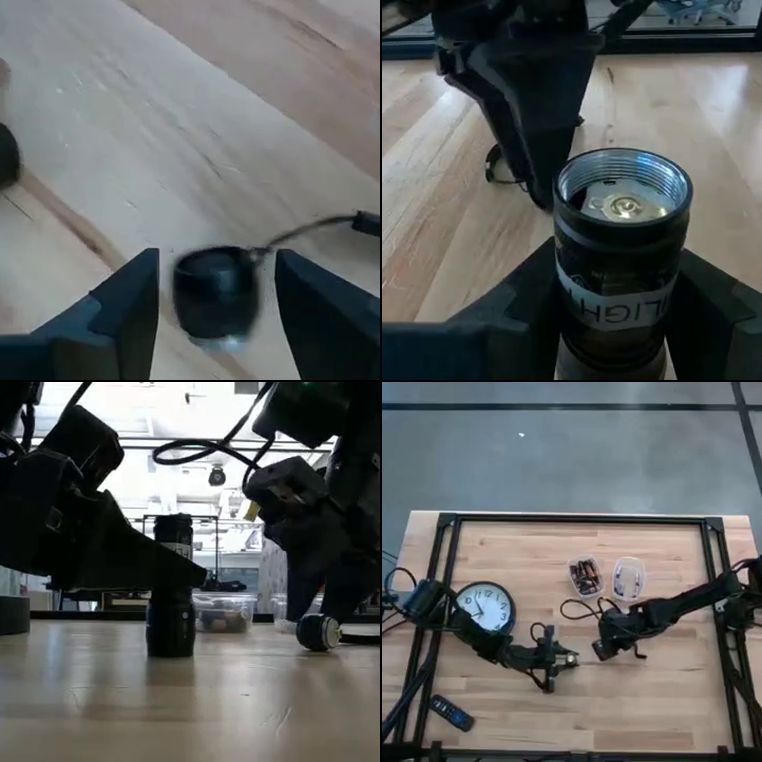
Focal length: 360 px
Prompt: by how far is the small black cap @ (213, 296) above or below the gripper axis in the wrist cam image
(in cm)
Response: Down 1.5 cm.

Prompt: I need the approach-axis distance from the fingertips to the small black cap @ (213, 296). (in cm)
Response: 0.6 cm.

